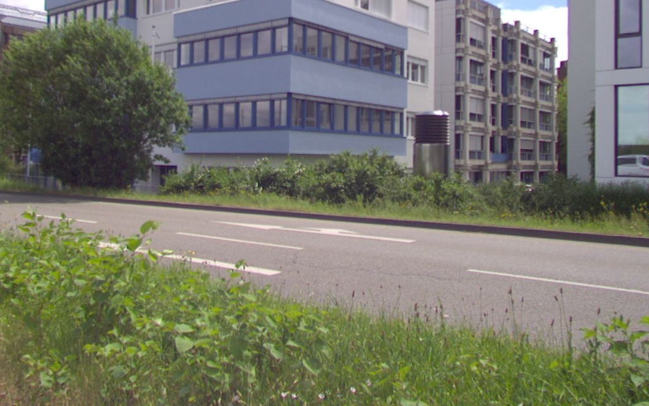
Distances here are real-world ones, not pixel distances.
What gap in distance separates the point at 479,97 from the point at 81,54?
48915mm

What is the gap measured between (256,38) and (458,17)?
103 ft

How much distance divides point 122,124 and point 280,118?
1623 cm

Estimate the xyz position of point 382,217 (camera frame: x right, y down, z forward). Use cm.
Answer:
(119, 27, 1317)

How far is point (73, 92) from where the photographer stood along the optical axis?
20251mm

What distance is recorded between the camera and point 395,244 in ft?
33.3

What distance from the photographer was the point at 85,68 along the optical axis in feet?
66.2

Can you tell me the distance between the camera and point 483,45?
204ft

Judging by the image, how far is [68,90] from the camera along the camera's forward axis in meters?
20.1

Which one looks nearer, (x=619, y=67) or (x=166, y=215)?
(x=166, y=215)

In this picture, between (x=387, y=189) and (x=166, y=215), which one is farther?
(x=387, y=189)

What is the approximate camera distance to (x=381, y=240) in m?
10.7

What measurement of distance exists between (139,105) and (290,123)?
1093 centimetres

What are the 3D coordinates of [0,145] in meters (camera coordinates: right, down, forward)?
(-14.29, -2.42, 26.63)

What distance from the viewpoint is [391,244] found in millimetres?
10218

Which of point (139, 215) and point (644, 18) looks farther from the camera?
point (644, 18)

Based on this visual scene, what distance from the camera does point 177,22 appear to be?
115 ft

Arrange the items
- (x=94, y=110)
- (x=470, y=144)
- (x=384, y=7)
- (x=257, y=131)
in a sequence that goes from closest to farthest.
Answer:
(x=94, y=110), (x=257, y=131), (x=384, y=7), (x=470, y=144)

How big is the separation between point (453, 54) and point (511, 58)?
47.4 feet

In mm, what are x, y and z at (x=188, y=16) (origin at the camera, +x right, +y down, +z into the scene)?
(-7807, -10300, 34567)

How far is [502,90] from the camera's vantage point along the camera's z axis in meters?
68.9

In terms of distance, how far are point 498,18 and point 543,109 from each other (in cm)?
1238

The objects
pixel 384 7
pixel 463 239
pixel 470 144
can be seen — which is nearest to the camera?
pixel 463 239
